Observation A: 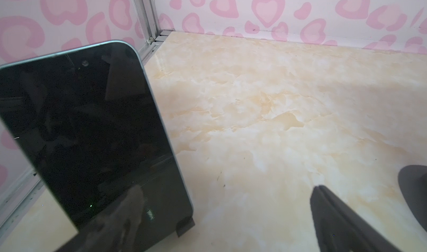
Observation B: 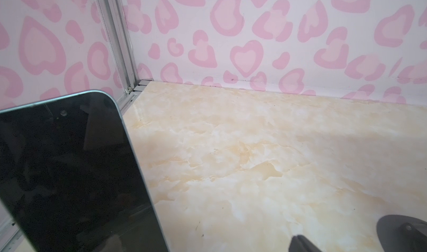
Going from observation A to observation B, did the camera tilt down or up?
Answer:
Up
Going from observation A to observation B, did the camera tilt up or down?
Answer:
Up
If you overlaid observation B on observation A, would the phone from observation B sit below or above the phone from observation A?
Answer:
Below
